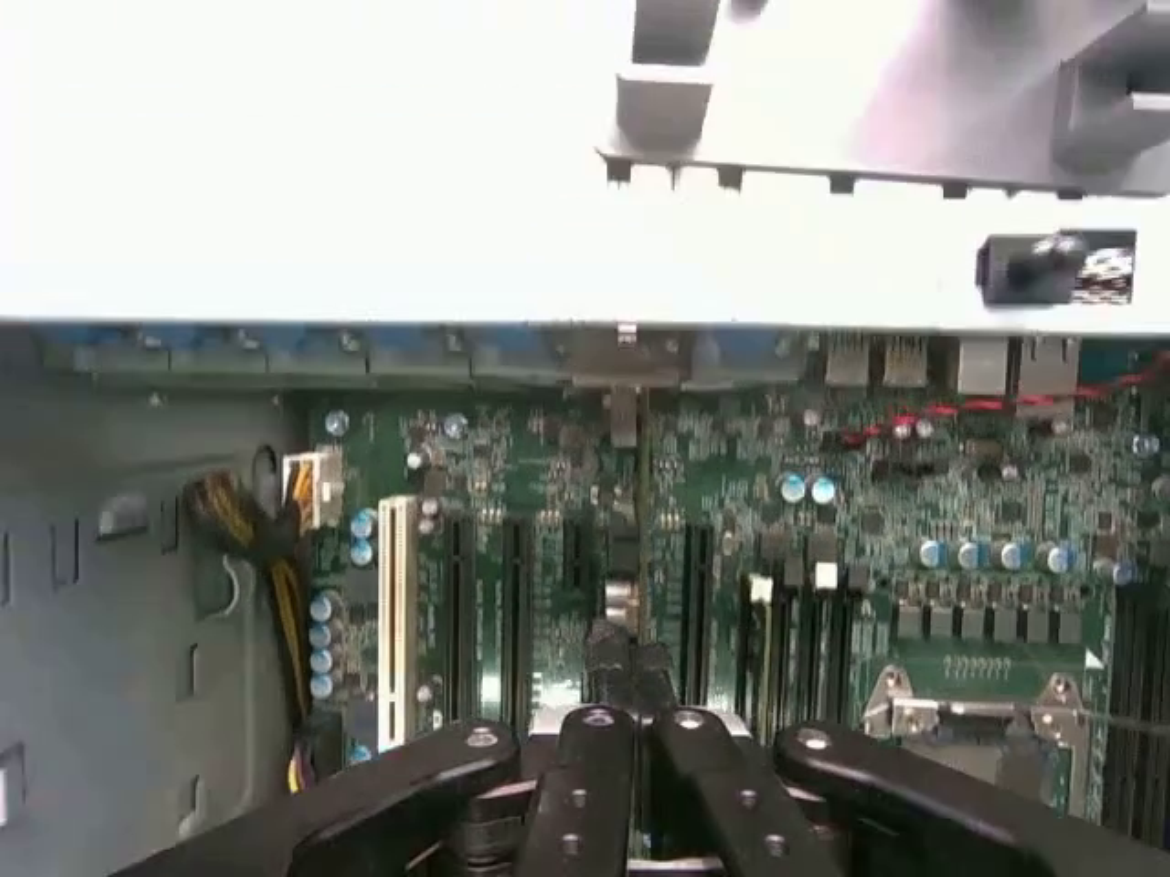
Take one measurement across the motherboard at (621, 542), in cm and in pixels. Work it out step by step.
Actual span ≈ 26.5 cm
Edge pixels: (343, 520), (1133, 585)
Span in the image = √((1133 − 343)² + (585 − 520)²) = 793 px
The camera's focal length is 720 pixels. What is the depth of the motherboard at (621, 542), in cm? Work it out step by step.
Depth = focal length × actual span ÷ span in the image = 720 × 26.5 ÷ 793 = 24.1 cm
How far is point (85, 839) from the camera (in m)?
0.160
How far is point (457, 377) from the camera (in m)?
0.141
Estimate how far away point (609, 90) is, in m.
0.248
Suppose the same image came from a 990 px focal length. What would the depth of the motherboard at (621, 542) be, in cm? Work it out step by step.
Depth = focal length × actual span ÷ span in the image = 990 × 26.5 ÷ 793 = 33.1 cm
